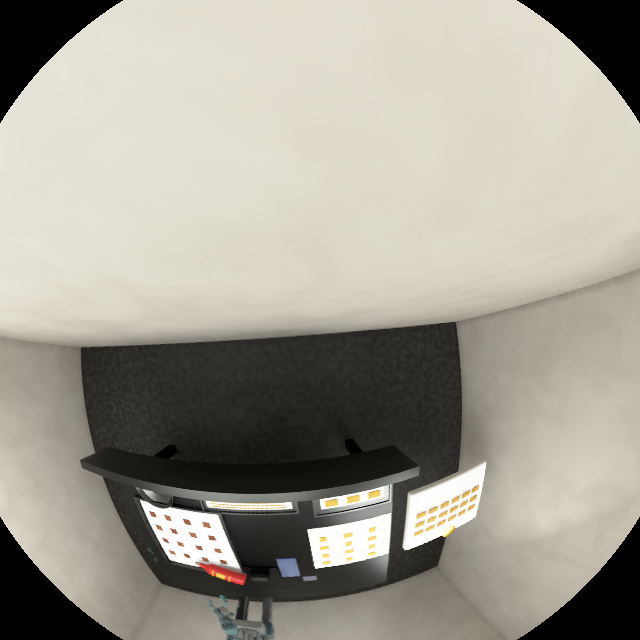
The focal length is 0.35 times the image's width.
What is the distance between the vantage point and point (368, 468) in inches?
32.76

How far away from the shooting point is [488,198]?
0.594ft

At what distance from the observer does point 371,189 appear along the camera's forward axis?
0.188 m

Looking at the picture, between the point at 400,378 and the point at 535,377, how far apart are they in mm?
1146

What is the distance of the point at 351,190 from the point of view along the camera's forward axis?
0.189 m

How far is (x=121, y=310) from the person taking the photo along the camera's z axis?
476mm

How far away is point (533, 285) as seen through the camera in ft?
1.981

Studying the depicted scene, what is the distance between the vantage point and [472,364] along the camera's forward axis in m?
1.758

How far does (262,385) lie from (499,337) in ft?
6.419

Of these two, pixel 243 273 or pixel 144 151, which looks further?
pixel 243 273

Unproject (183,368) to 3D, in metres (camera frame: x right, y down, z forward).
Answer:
(-1.133, 0.403, 1.616)

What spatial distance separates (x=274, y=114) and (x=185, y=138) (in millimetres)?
64

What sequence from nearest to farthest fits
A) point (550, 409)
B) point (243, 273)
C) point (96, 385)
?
point (243, 273) < point (550, 409) < point (96, 385)

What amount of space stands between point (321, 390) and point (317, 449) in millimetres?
514

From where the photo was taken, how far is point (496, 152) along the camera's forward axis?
11.4 cm

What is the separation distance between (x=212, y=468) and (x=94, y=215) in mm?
1134

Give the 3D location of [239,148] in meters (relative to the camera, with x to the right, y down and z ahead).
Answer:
(-0.058, -0.124, 0.124)

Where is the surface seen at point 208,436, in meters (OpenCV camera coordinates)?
(-0.928, 0.970, 1.555)

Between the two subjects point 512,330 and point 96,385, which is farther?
point 96,385

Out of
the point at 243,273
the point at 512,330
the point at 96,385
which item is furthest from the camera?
the point at 96,385

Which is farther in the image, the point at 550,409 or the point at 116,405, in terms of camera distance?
the point at 116,405

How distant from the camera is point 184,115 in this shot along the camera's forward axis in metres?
0.081

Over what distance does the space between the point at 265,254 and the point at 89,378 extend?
105.14 inches
